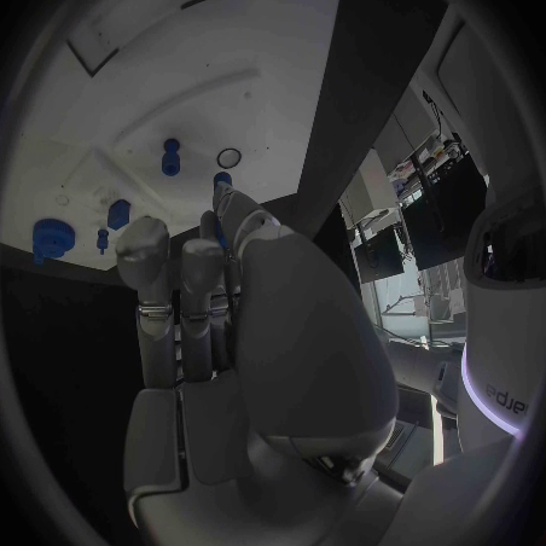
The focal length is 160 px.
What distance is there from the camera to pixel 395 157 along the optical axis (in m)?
0.695

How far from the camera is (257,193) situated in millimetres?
205

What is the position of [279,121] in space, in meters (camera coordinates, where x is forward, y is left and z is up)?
(0.113, -0.007, 0.102)

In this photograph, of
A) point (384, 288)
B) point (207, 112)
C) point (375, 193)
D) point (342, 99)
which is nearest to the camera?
point (207, 112)

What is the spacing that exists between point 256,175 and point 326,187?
14.0 cm

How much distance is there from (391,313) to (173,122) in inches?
154.27

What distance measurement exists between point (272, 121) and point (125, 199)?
150 millimetres

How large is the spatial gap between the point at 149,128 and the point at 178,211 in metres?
0.108

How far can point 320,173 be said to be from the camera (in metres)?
0.207

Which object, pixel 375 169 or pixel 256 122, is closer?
pixel 256 122

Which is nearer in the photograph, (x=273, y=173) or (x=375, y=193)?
(x=273, y=173)

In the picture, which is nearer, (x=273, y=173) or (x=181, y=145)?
(x=181, y=145)

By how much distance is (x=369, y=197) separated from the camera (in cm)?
127.6

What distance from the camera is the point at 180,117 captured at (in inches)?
3.03

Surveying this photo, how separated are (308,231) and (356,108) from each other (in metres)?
0.343

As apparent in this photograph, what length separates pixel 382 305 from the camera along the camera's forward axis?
3095 millimetres

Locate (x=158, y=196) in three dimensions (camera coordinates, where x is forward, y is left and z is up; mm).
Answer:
(134, 116, 63)

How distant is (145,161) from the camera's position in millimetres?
92

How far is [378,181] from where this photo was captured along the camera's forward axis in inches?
51.07

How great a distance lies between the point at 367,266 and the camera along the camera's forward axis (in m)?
1.584

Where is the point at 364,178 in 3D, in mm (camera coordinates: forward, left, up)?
(1276, -852, 694)

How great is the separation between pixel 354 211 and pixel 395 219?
1287 mm

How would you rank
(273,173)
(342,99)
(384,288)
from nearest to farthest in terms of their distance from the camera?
(342,99)
(273,173)
(384,288)
